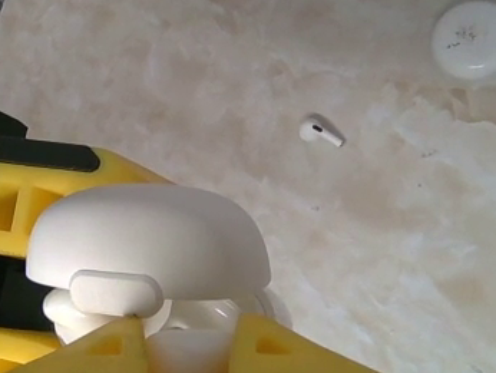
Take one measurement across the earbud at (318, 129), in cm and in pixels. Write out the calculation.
Actual size ≈ 2.9 cm
Opposite edges: (300, 126), (341, 133)
Size in the image = sqrt((341 - 300)^2 + (133 - 126)^2) = 42 px
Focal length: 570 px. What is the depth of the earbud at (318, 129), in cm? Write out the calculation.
Depth = focal length * actual size / size in the image = 570 * 2.9 / 42 = 39.4 cm
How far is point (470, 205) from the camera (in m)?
0.346
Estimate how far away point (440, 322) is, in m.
0.343
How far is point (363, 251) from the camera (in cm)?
37.7
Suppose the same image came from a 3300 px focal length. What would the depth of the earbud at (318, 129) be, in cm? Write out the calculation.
Depth = focal length * actual size / size in the image = 3300 * 2.9 / 42 = 227.9 cm
